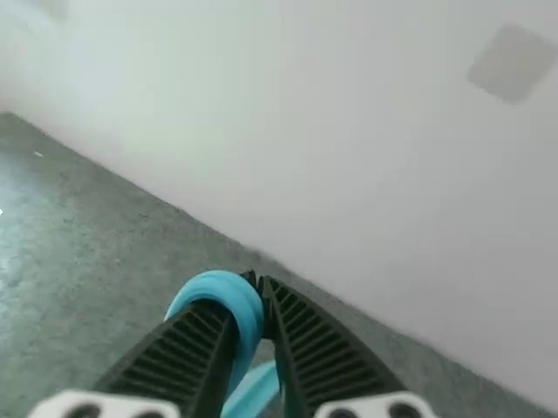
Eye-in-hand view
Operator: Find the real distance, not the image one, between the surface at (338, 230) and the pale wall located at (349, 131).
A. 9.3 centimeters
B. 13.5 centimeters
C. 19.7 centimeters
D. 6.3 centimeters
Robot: B
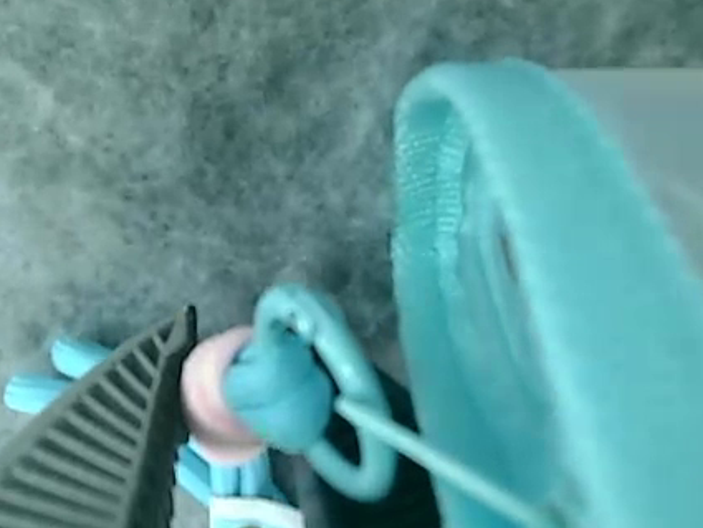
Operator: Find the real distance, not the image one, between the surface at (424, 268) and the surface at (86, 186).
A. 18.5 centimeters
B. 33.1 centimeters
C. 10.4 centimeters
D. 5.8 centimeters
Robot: D
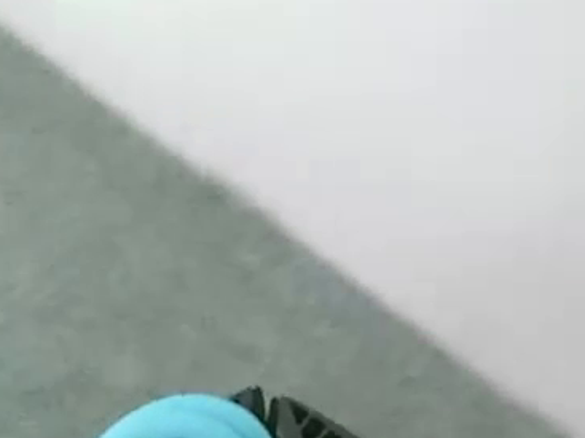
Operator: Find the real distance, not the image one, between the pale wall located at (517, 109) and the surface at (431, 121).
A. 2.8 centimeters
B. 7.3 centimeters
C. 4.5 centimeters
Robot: C
